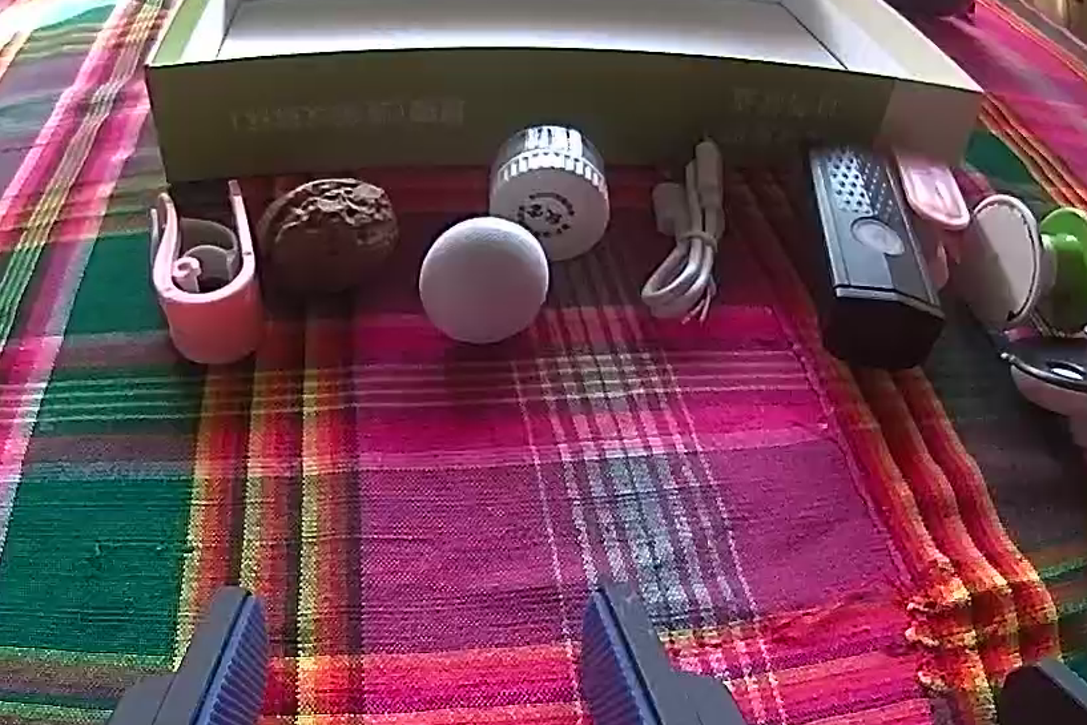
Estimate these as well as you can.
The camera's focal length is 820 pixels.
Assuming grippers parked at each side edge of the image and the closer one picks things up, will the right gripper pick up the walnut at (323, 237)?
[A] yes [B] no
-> [B]
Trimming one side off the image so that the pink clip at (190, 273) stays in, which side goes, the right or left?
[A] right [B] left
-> [A]
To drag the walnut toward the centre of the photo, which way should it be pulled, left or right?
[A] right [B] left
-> [A]
